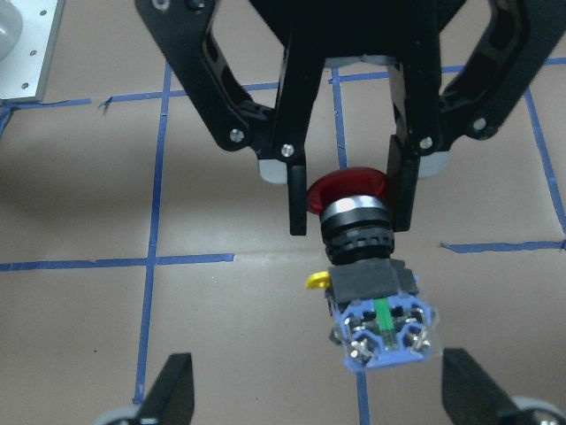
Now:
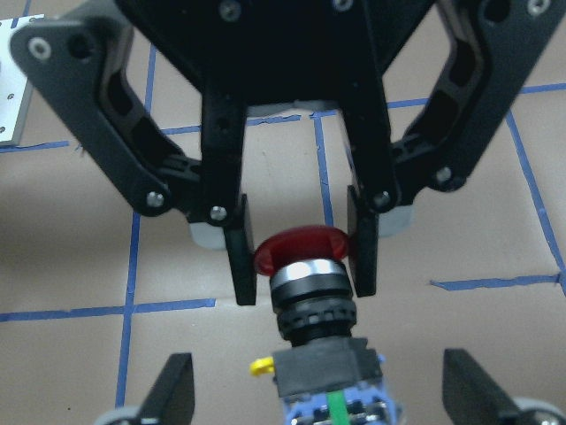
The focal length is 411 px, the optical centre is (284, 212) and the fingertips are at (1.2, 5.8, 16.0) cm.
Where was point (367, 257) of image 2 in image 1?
[406, 195]
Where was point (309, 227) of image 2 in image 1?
[356, 170]
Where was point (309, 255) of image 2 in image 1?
[355, 192]
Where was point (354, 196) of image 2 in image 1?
[398, 142]
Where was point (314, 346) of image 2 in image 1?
[362, 264]
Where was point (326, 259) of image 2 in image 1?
[370, 196]
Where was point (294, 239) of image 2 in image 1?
[342, 179]
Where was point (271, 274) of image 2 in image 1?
[321, 211]
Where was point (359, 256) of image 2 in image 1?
[399, 194]
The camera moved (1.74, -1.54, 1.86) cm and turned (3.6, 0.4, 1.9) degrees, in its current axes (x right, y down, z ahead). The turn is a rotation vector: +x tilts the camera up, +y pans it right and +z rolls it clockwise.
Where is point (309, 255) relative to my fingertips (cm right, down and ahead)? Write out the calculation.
In image 1: (355, 192)
Lens distortion: small
With the camera's turn undone = (355, 192) rotated by (-3.6, -0.4, -1.9) degrees = (352, 216)
Shift in x = 352 - 309 = 43 px
Pixels from centre = 352 - 284 = 68 px
Depth = (focal length × move right - pixels from centre × move ahead) / shift = (411 × 1.74 - 68 × 1.86) / 43 = (715.14 - 126.48) / 43 = 588.66 / 43 = 13.7 cm
Right of the camera = (x - centre x) × depth / focal length = (309 - 284) × 13.7 / 411 = 0.8 cm
Down from the camera = (y - centre y) × depth / focal length = (255 - 212) × 13.7 / 411 = 1.4 cm
From the fingertips = (right, down, depth) - fingertips = (0.8, 1.4, 13.7) - (1.2, 5.8, 16.0) = (-0.4, -4.4, -2.3) cm
Would closing now pinch that exact spot? no
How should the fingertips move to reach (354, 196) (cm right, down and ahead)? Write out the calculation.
In image 1: (398, 142)
Lens distortion: small
With the camera's turn undone = (398, 142) rotated by (-3.6, -0.4, -1.9) degrees = (392, 165)
Shift in x = 392 - 354 = 38 px
Pixels from centre = 392 - 284 = 108 px
Depth = (focal length × move right - pixels from centre × move ahead) / shift = (411 × 1.74 - 108 × 1.86) / 38 = (715.14 - 200.88) / 38 = 514.26 / 38 = 13.5 cm
Right of the camera = (x - centre x) × depth / focal length = (354 - 284) × 13.5 / 411 = 2.3 cm
Down from the camera = (y - centre y) × depth / focal length = (196 - 212) × 13.5 / 411 = -0.5 cm
From the fingertips = (right, down, depth) - fingertips = (2.3, -0.5, 13.5) - (1.2, 5.8, 16.0) = (1.1, -6.3, -2.5) cm
Would closing now pinch that exact spot? no
